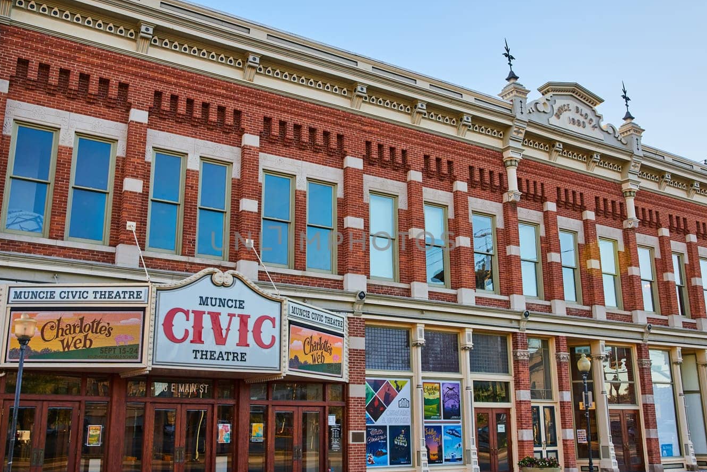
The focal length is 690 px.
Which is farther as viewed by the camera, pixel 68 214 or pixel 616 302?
pixel 616 302

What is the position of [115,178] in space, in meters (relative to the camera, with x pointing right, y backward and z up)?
(-6.08, -17.35, 1.48)

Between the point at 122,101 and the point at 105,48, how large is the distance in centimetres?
142

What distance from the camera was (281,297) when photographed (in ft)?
56.3

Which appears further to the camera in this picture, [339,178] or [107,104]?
[339,178]

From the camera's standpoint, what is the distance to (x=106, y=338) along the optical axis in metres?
14.9

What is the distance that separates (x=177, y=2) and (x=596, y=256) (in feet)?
57.9

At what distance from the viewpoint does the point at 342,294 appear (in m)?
19.7

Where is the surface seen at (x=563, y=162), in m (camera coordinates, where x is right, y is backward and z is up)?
(8.04, -26.55, 2.80)

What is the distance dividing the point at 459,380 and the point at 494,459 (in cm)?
276

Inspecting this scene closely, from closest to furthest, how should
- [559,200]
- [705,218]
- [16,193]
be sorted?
[16,193], [559,200], [705,218]

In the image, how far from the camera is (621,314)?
26758 millimetres

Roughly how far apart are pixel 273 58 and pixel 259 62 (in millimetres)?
437

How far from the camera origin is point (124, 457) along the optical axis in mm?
15955

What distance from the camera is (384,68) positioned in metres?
22.3

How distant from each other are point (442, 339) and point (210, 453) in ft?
27.5

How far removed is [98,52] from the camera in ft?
57.9

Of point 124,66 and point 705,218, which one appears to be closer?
point 124,66

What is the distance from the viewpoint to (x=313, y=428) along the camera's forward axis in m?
18.8

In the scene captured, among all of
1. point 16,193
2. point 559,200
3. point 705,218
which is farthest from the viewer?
point 705,218

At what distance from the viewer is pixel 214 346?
15855mm

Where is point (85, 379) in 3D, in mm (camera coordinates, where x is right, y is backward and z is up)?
(-6263, -15793, -3342)

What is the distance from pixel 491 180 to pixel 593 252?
530 cm
